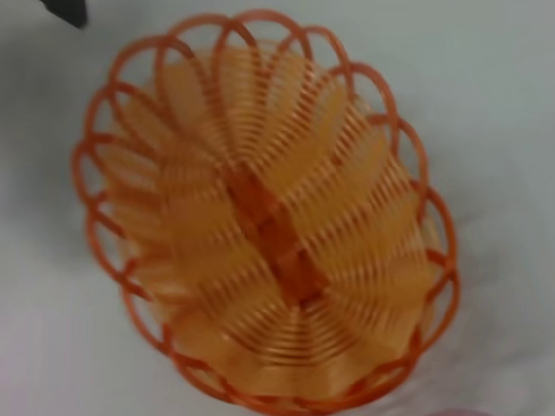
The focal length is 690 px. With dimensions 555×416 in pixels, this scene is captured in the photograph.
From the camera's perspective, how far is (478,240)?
0.914 feet

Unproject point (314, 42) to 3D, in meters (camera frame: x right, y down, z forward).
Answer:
(0.018, -0.081, 0.337)

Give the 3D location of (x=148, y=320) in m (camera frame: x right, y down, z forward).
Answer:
(-0.053, 0.046, 0.285)

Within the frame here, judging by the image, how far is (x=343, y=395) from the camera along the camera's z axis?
0.222m

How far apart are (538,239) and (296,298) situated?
0.101 meters

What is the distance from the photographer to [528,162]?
0.292 meters

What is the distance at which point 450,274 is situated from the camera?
0.748ft

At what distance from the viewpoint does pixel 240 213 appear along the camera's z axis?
11.55 inches

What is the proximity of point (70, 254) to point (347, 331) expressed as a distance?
0.421 ft

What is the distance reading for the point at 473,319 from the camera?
263 millimetres

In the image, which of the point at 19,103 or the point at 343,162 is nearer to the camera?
the point at 343,162

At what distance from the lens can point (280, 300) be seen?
270 mm

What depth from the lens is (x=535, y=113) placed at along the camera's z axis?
303mm

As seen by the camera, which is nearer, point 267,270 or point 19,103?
point 267,270

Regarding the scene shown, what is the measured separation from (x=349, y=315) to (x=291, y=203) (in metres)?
0.058

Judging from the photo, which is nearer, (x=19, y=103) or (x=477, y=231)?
(x=477, y=231)

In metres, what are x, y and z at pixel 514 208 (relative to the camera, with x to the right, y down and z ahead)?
(0.099, 0.000, 0.283)

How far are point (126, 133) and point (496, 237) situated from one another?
0.527ft

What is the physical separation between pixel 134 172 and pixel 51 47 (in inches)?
4.52

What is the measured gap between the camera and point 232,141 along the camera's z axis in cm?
30.9

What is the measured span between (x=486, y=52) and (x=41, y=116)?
0.710ft
